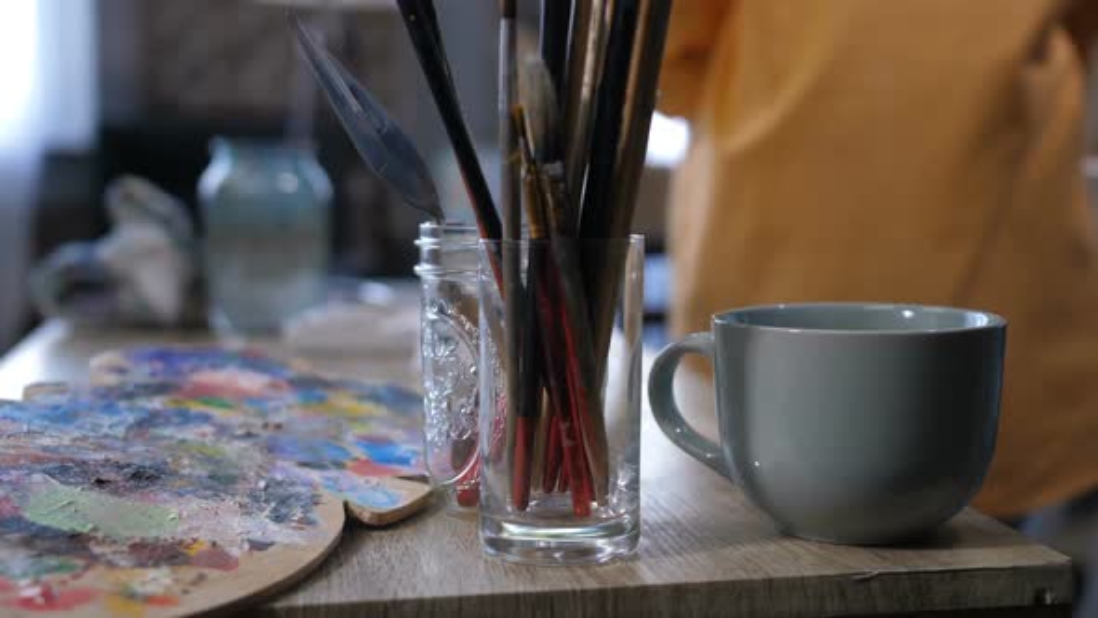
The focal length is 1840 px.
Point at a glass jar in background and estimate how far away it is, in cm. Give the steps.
Pixel: (449, 358)
Edge pixels: (445, 224), (456, 510)
Size in the image = sqrt((456 - 445)**2 + (510 - 224)**2) = 286 px
Actual size ~ 12.4 cm
Depth = focal length * actual size / size in the image = 1840 * 12.4 / 286 = 79.8 cm
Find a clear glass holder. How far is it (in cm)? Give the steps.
Pixel: (561, 397)
Edge pixels: (561, 561), (564, 241)
Size in the image = sqrt((564 - 561)**2 + (561 - 241)**2) = 320 px
Actual size ~ 12.4 cm
Depth = focal length * actual size / size in the image = 1840 * 12.4 / 320 = 71.3 cm
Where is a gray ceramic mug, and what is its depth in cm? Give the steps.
Pixel: (845, 412)
Edge pixels: (652, 401), (994, 419)
Size in the image = sqrt((994 - 652)**2 + (419 - 401)**2) = 342 px
Actual size ~ 13.4 cm
Depth = focal length * actual size / size in the image = 1840 * 13.4 / 342 = 72.1 cm
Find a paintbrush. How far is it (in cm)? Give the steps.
Pixel: (564, 268)
Edge pixels: (531, 56), (598, 499)
Size in the image = sqrt((598 - 531)**2 + (499 - 56)**2) = 448 px
Actual size ~ 17.0 cm
Depth = focal length * actual size / size in the image = 1840 * 17.0 / 448 = 69.8 cm
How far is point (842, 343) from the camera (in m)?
0.713
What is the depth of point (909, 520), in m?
0.728
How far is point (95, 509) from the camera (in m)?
0.716
